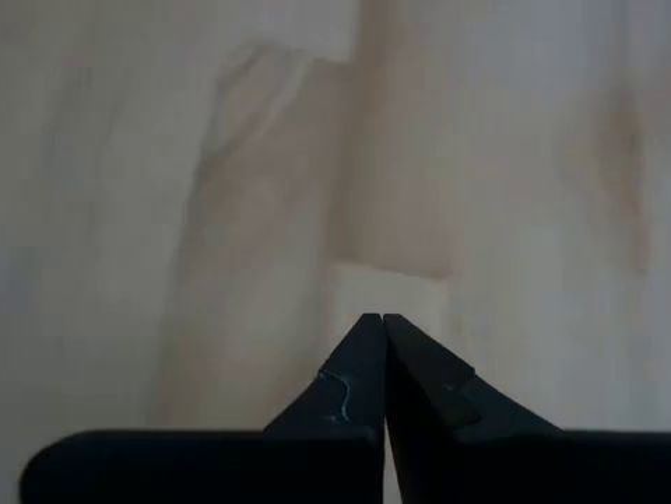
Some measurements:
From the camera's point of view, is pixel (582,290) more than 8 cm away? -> yes
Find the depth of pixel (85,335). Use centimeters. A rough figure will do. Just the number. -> 12
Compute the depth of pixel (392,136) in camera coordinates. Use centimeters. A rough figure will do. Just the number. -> 17
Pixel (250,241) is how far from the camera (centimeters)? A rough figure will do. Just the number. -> 14
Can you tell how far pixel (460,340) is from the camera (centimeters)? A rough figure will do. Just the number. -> 15
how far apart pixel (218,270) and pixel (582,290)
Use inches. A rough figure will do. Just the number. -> 5
